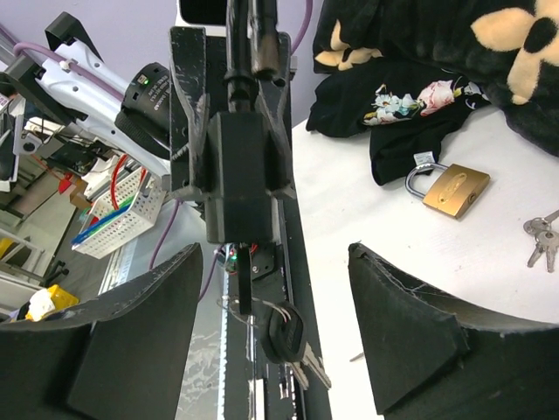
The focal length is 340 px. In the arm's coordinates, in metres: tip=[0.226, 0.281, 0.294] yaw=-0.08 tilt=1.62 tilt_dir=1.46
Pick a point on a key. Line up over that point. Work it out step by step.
Key: pixel (548, 238)
Where the gripper would land: (275, 249)
Error right in the image: about 0.141 m
Error up in the image: about 0.121 m
Image right, in the arm's axes = (cos(yaw), sin(yaw)) = (cos(-0.08), sin(-0.08)) = (0.997, -0.080)
Image up, in the arm's axes = (-sin(yaw), cos(yaw)) = (0.080, 0.997)
Move = error right * image right + error up * image up = 0.141 * (0.997, -0.080) + 0.121 * (0.080, 0.997) = (0.150, 0.109) m
Target = tip + move = (0.226, 0.281) + (0.150, 0.109) = (0.376, 0.390) m
Length of the move = sqrt(0.150^2 + 0.109^2) = 0.185 m
Already lined up (within 0.02 m)? 0.185 >= 0.02, so no
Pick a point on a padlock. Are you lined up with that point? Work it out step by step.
Padlock: pixel (458, 185)
Where the gripper would land: (275, 249)
Error right in the image: about 0.089 m
Error up in the image: about 0.217 m
Image right, in the arm's axes = (cos(yaw), sin(yaw)) = (cos(-0.08), sin(-0.08)) = (0.997, -0.080)
Image up, in the arm's axes = (-sin(yaw), cos(yaw)) = (0.080, 0.997)
Move = error right * image right + error up * image up = 0.089 * (0.997, -0.080) + 0.217 * (0.080, 0.997) = (0.106, 0.209) m
Target = tip + move = (0.226, 0.281) + (0.106, 0.209) = (0.332, 0.490) m
Length of the move = sqrt(0.106^2 + 0.209^2) = 0.234 m
Lined up (within 0.02 m)? 0.234 >= 0.02, so no
